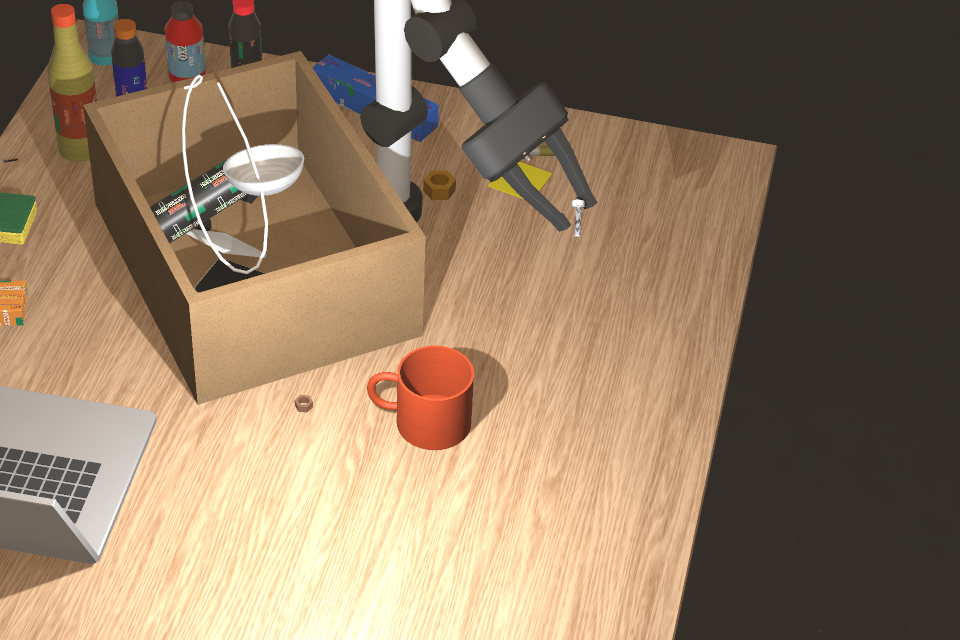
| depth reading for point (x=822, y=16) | 4.21 m |
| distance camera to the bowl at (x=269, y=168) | 2.55 m |
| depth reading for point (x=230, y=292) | 2.32 m |
